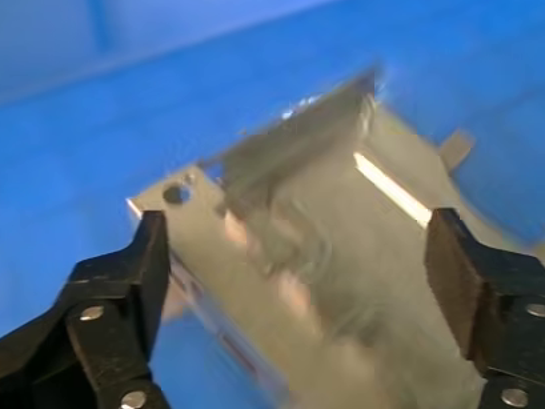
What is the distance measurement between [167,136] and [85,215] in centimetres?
5.3

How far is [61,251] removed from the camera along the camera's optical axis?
0.22 meters

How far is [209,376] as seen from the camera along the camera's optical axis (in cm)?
19.5

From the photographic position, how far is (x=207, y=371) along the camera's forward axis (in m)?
0.20

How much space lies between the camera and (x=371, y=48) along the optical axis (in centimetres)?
30.3

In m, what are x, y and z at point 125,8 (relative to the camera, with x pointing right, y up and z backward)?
(-0.068, 0.090, -0.265)

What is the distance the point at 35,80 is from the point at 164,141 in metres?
0.07

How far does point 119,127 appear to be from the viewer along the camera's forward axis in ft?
0.86

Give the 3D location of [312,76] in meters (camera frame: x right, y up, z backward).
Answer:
(0.020, 0.063, -0.288)

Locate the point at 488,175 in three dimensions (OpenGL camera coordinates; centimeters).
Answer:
(9.4, 1.3, -25.4)

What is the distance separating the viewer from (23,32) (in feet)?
0.82

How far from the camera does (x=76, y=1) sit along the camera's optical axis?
251 millimetres

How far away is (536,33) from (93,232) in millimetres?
252

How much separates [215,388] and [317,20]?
0.21 m

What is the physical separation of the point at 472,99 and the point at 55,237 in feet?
0.66

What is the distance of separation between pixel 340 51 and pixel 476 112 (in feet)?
0.24

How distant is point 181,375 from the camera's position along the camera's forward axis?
7.67 inches

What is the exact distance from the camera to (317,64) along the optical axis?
294mm
